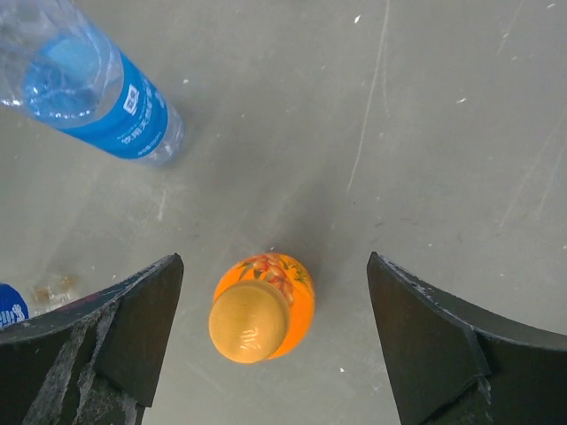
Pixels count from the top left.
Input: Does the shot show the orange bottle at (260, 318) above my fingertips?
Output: No.
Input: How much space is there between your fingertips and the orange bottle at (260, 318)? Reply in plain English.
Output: The orange bottle at (260, 318) sits 0.035 m from the gripper's fingertips.
